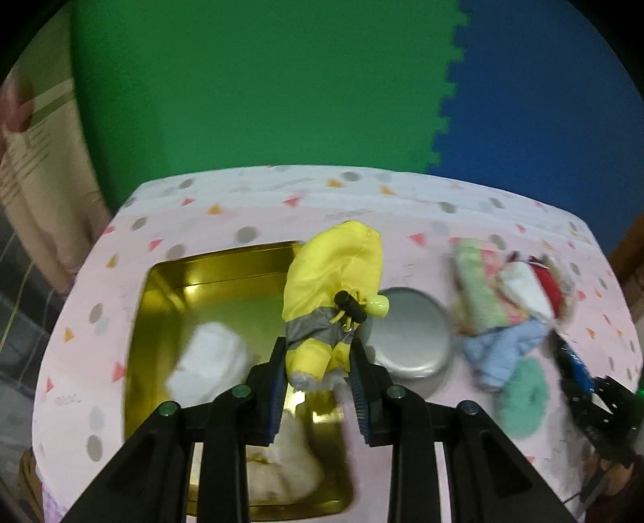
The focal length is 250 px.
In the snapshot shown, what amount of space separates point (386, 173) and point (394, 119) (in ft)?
0.34

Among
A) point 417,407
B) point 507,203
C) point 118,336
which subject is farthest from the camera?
point 507,203

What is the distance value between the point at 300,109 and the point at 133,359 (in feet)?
1.41

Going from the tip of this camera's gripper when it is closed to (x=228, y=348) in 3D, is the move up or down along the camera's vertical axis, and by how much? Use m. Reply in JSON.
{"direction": "down", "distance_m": 0.024}

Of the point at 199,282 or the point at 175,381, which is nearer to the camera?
the point at 175,381

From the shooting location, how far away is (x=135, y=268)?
0.29 metres

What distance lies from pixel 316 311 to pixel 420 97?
1.393ft

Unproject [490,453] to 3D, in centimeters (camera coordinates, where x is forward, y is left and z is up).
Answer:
(4.5, -5.1, -5.2)

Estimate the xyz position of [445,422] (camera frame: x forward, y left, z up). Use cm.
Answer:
(6.2, -4.2, -4.7)

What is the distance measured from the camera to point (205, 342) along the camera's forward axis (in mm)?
191

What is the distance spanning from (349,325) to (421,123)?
16.60 inches

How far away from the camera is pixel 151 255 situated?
0.30 m

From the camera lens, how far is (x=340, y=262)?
0.407 feet

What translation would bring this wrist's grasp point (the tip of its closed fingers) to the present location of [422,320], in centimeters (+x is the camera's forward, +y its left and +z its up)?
(6.7, -9.0, -0.2)

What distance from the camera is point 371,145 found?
39.8 cm

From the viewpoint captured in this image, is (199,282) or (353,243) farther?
(199,282)

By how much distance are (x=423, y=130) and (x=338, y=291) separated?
0.41 meters

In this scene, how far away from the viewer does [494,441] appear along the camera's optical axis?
0.149 ft

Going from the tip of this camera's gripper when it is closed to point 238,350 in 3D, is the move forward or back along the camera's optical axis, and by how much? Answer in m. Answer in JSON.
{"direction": "forward", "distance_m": 0.065}

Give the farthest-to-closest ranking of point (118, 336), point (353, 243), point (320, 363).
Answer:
point (118, 336), point (353, 243), point (320, 363)

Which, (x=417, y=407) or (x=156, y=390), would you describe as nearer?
(x=417, y=407)

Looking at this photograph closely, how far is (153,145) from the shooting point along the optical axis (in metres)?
0.39

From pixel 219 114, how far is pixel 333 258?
41.9 cm

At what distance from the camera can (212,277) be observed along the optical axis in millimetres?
263

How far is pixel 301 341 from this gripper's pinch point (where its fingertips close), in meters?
0.03

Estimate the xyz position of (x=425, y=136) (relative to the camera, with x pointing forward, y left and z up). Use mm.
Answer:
(373, -200, 263)

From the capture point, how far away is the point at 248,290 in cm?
26.5
